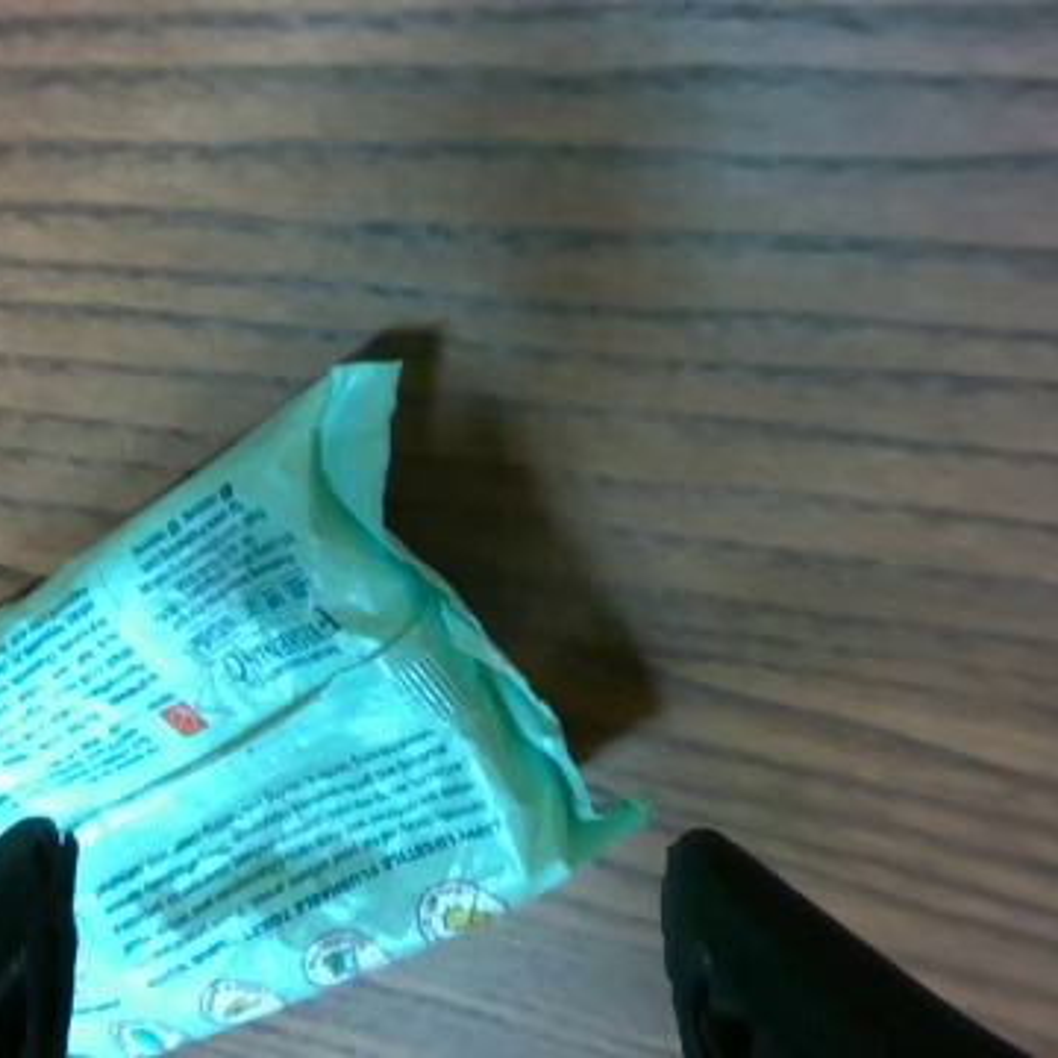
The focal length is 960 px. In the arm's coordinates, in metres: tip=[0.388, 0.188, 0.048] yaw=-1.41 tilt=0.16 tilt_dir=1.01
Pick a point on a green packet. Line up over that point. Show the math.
Green packet: pixel (242, 700)
Going straight down, the gripper lands at: (421, 727)
Gap right in the image ≈ -0.023 m
Gap up in the image ≈ 0.002 m
Image right, in the arm's axes = (cos(yaw), sin(yaw)) = (cos(-1.41), sin(-1.41)) = (0.160, -0.987)
Image up, in the arm's axes = (-sin(yaw), cos(yaw)) = (0.987, 0.160)
Move = gap right × image right + gap up × image up = -0.023 × (0.160, -0.987) + 0.002 × (0.987, 0.160) = (-0.002, 0.023) m
Goal = tip + move = (0.388, 0.188) + (-0.002, 0.023) = (0.386, 0.211) m
Distance to move = √((-0.002)² + 0.023²) = 0.023 m
Lined up to begin with (within 0.02 m)? 0.023 ≥ 0.02, so no
